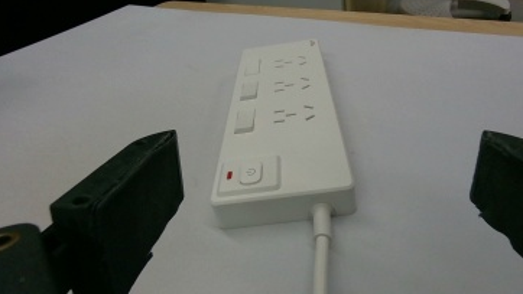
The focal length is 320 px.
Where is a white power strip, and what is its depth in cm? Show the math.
Position in the image: (283, 139)
Endpoints: (222, 140), (339, 125)
Span in pixels = √((339 − 222)² + (140 − 125)²) = 118 px
Actual span ≈ 8.4 cm
Depth = focal length × actual span ÷ span in pixels = 320 × 8.4 ÷ 118 = 22.8 cm
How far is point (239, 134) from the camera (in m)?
0.229
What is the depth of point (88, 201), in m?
0.061
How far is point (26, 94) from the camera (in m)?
0.390
